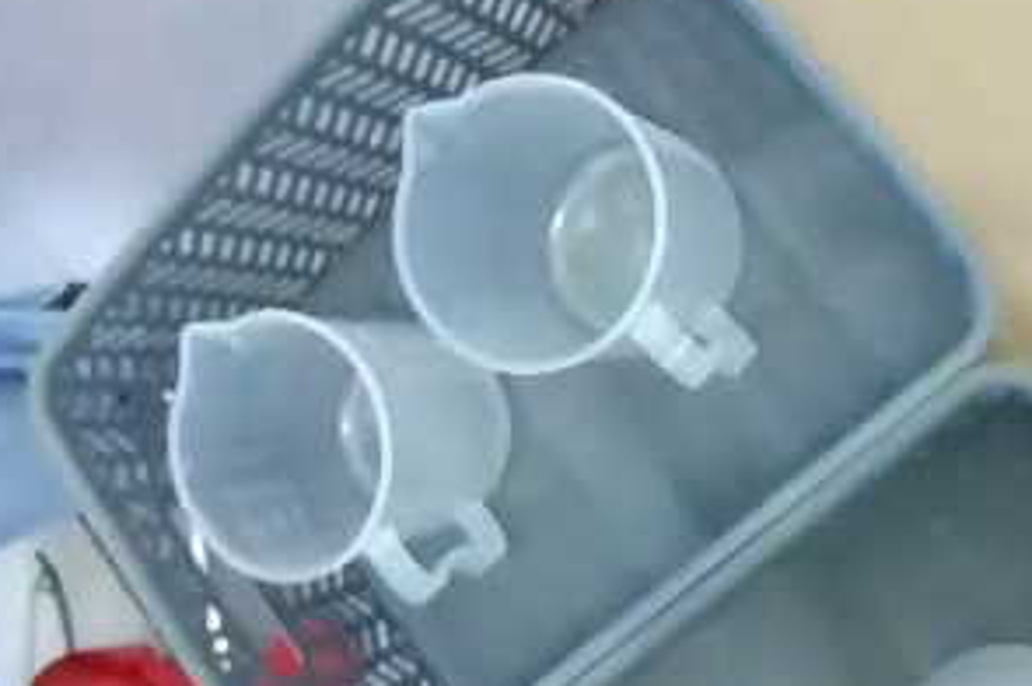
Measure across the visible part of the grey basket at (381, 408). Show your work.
Actual span ≈ 32.6 cm
Edge pixels: (146, 607), (799, 58)
Apparent span = √((799 − 146)² + (607 − 58)²) = 853 px
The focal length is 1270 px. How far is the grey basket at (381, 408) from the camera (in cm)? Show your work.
Distance from the camera = focal length × actual span / apparent span = 1270 × 32.6 / 853 = 48.5 cm
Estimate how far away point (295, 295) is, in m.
0.551
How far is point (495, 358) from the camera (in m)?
0.414
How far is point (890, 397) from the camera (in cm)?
47.8
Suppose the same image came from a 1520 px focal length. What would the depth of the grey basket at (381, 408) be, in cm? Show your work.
Distance from the camera = focal length × actual span / apparent span = 1520 × 32.6 / 853 = 58.1 cm
